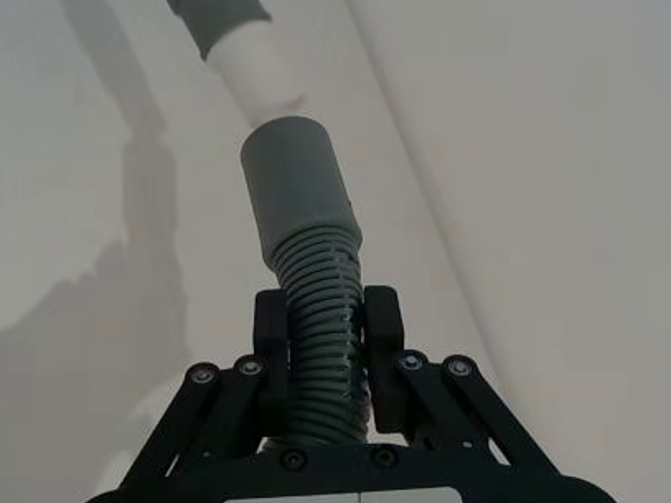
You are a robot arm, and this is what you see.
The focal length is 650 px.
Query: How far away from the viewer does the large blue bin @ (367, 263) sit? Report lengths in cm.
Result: not in the image
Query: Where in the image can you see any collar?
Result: (295, 182)
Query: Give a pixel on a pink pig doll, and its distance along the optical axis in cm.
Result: pink pig doll not visible
